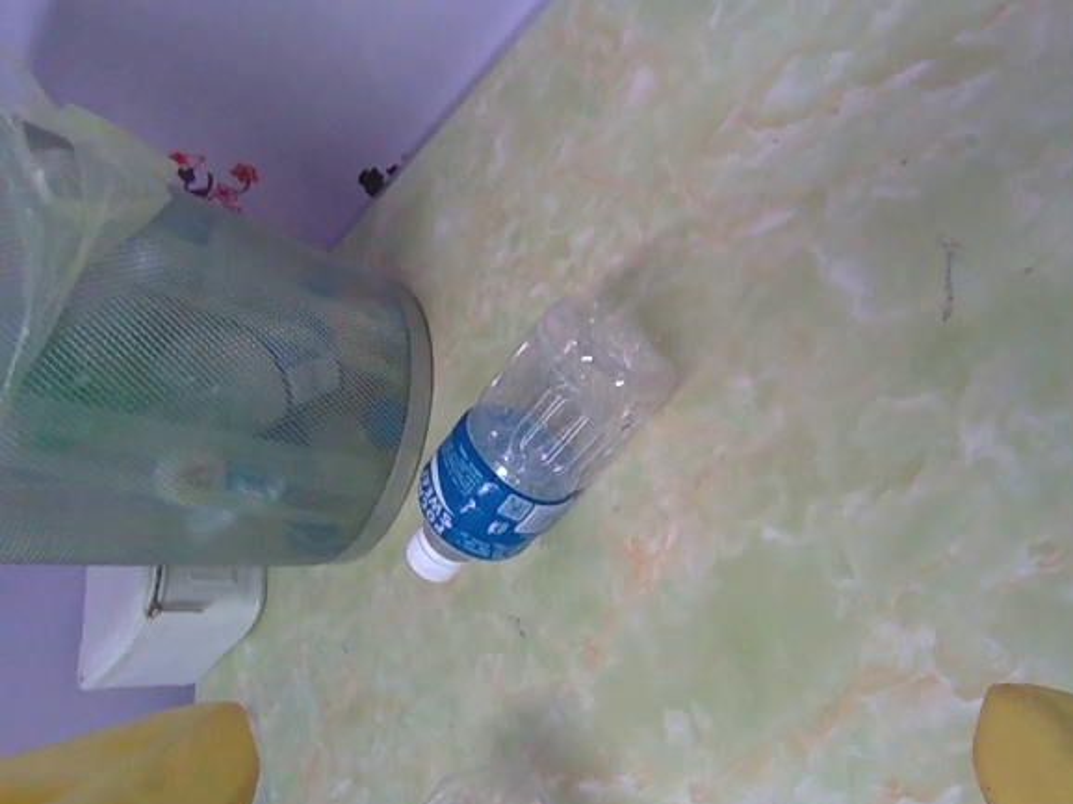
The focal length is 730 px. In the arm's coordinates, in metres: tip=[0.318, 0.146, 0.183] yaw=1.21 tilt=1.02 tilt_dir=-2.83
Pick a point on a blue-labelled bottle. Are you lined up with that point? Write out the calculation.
Blue-labelled bottle: at (587, 376)
Going straight down, the gripper lands at: (1038, 685)
Offset right in the picture ≈ -0.127 m
Offset up in the picture ≈ 0.121 m
Picture right, in the arm's axes = (cos(yaw), sin(yaw)) = (cos(1.21), sin(1.21)) = (0.353, 0.936)
Picture up, in the arm's axes = (-sin(yaw), cos(yaw)) = (-0.936, 0.353)
Move = offset right × picture right + offset up × picture up = -0.127 × (0.353, 0.936) + 0.121 × (-0.936, 0.353) = (-0.158, -0.076) m
Goal = tip + move = (0.318, 0.146) + (-0.158, -0.076) = (0.160, 0.070) m
Distance to move = √((-0.158)² + (-0.076)²) = 0.175 m
Lined up (within 0.02 m)? 0.175 ≥ 0.02, so no
